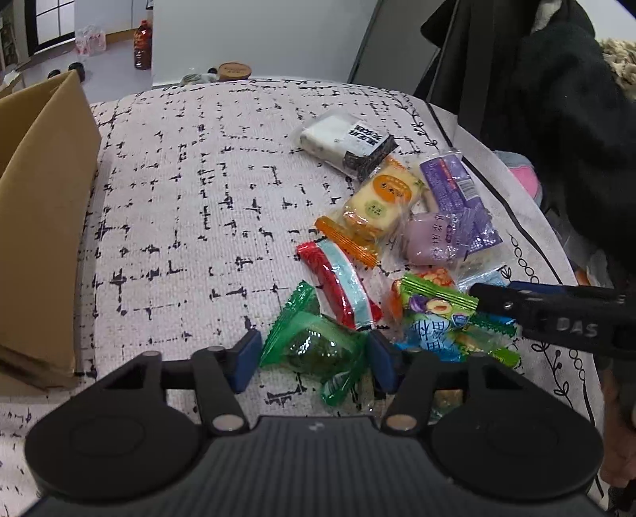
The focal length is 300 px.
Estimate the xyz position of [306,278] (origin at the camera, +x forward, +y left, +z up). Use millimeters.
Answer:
(193, 6, -8)

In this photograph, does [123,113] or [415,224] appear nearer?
[415,224]

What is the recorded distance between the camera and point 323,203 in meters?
0.229

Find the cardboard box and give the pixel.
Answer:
(44, 207)

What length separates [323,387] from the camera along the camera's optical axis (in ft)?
0.481

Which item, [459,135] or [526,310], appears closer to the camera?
[526,310]

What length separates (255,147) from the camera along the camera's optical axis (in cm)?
24.3

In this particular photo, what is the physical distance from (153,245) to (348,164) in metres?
0.159

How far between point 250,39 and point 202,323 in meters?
1.253

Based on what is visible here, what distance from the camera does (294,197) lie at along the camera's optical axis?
0.733 feet

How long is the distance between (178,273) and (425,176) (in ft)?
0.723

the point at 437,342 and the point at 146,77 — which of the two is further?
the point at 146,77

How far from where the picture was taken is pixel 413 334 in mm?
156

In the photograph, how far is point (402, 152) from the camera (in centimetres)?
29.0

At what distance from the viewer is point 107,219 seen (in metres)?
0.179

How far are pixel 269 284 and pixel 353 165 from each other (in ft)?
0.384

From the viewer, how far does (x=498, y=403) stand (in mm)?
58

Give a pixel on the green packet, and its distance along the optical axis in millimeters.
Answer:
(314,346), 143 millimeters

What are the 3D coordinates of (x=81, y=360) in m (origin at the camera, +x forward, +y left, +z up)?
(0.128, 0.138, -0.055)
